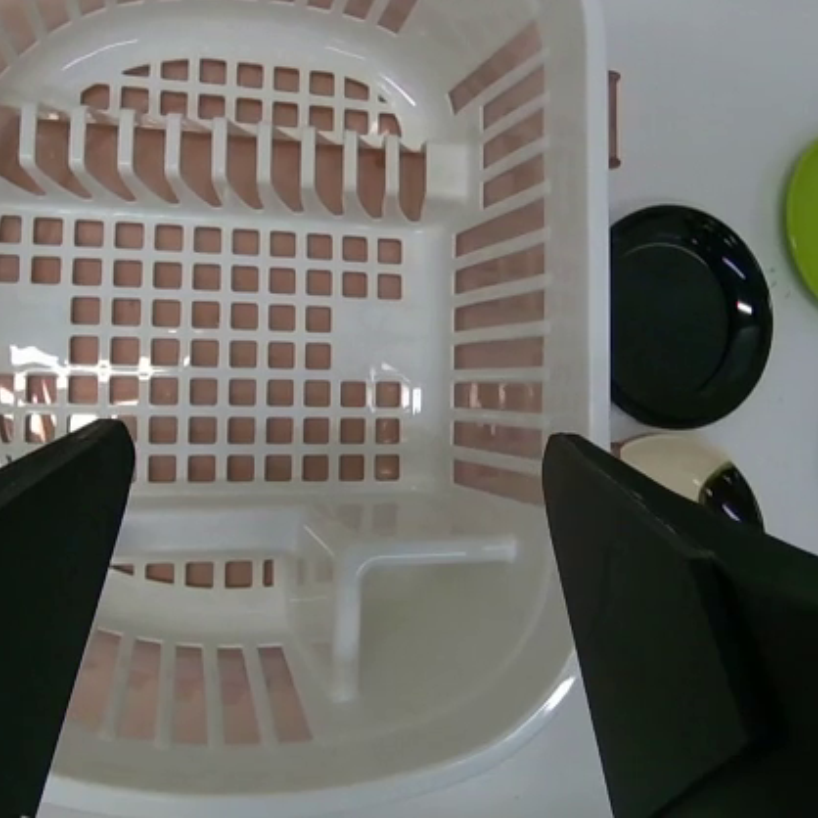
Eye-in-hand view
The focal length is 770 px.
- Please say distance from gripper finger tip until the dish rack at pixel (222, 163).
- About 11.4 inches.
